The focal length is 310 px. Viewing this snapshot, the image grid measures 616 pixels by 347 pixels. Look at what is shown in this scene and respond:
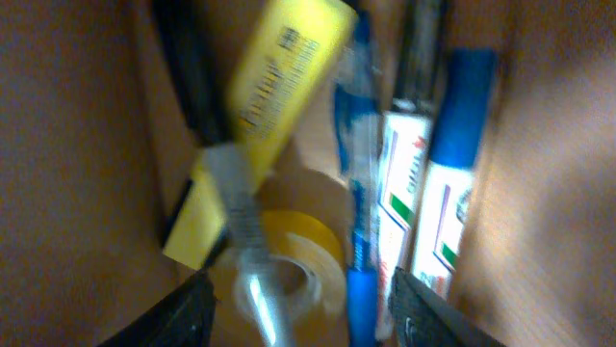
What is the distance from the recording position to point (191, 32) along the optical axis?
0.10 metres

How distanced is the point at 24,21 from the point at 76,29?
1.5cm

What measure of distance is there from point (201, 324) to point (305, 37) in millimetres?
89

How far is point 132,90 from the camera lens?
0.11 m

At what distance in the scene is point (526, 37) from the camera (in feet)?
0.34

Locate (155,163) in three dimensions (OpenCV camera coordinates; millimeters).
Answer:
(-59, -4, 123)

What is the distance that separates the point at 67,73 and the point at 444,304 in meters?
0.11

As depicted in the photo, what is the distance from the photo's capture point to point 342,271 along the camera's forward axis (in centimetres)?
12.3

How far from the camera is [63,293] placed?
3.19 inches

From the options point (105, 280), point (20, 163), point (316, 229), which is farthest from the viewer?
point (316, 229)

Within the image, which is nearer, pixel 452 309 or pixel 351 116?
pixel 452 309

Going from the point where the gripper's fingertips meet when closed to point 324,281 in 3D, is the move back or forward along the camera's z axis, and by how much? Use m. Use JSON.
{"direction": "forward", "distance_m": 0.031}

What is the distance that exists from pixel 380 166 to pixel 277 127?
0.129 feet

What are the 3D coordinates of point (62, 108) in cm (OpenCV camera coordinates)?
(-6.3, -1.7, 8.0)

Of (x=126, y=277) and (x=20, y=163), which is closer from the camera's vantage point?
(x=20, y=163)

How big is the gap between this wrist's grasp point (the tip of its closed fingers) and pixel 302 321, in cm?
4.8

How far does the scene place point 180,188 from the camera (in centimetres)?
12.7

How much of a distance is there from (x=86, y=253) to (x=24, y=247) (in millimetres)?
19

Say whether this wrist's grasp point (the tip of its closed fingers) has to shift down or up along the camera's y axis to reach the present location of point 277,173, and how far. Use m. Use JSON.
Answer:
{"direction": "up", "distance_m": 0.034}

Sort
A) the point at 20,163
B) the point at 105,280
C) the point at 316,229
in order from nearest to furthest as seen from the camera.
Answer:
the point at 20,163, the point at 105,280, the point at 316,229

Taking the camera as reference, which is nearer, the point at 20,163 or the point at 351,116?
the point at 20,163

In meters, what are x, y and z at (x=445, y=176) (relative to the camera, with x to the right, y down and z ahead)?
(0.050, 0.002, 0.111)

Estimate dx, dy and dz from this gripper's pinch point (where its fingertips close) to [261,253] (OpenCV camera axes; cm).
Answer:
(-1.6, -0.6, 1.8)

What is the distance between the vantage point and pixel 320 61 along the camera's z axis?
0.10 metres

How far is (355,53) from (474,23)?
0.04 metres

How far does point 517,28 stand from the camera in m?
0.10

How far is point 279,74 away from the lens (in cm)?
10.2
